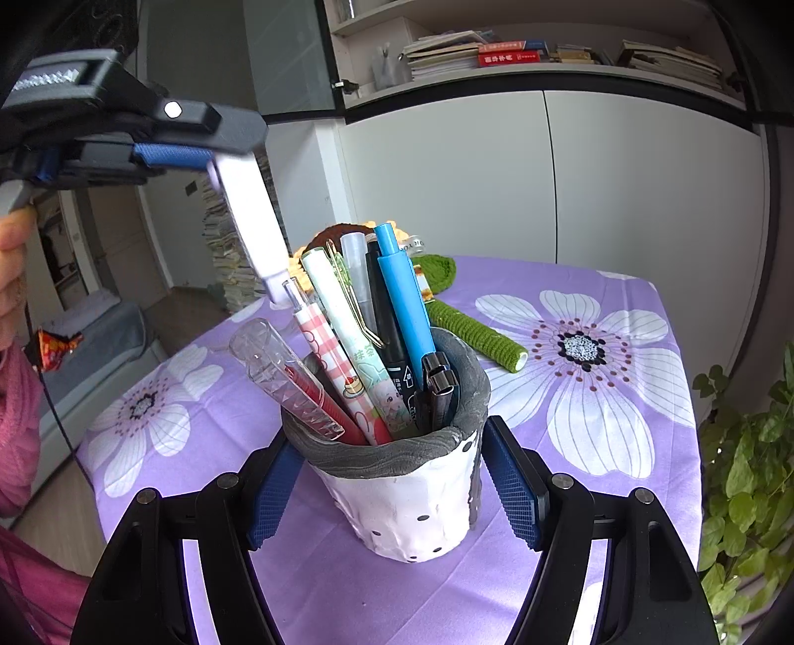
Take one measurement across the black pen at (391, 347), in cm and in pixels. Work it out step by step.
Real size ≈ 6.0 cm
Endpoints: (366, 255), (410, 414)
Apparent size = sqrt((410 - 366)^2 + (414 - 255)^2) = 165 px
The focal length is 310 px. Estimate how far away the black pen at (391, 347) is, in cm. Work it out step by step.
Distance from the camera = focal length * real size / apparent size = 310 * 6.0 / 165 = 11.3 cm
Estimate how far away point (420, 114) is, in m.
0.55
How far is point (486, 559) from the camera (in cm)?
11.8
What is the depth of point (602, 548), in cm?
10.2
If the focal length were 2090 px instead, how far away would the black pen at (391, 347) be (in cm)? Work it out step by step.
Distance from the camera = focal length * real size / apparent size = 2090 * 6.0 / 165 = 76.0 cm
